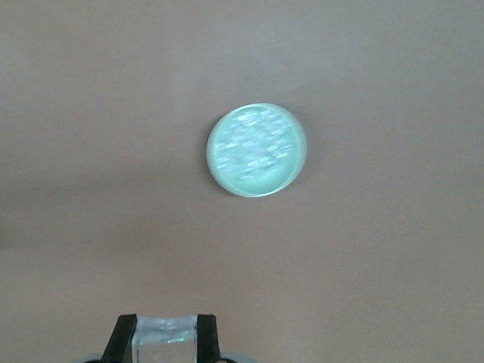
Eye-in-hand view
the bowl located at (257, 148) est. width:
5.7 inches
